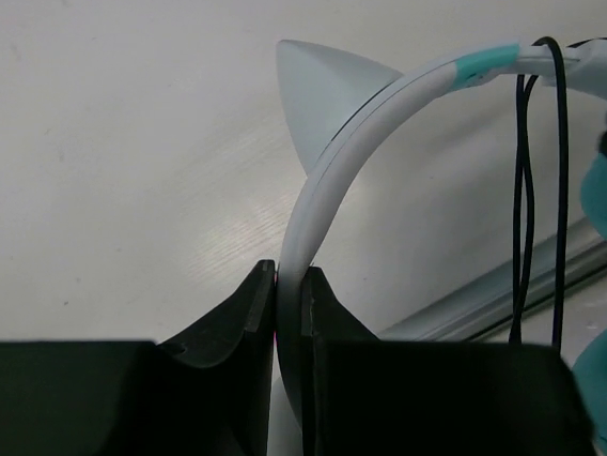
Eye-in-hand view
Straight-line distance, the spot at (80, 315) to the spot at (448, 46) in millimetres? Leave out the unit. Answer: 381
I want to know how far the spot at (151, 38) is from the camera. (Unit: millimetres) Leave out the unit. Answer: 345
Relative to the camera, is the spot at (562, 288) nearer than the spot at (125, 47)? Answer: yes
How long would a straight line from the spot at (312, 257) to the spot at (423, 76) be in millimetres? Leave out the unit. Answer: 67
the depth at the spot at (423, 76) in millimetres? Leave out the unit. Answer: 130
How far is the spot at (151, 38) to the spot at (125, 47) in millimetres? Leave out the unit. Answer: 25
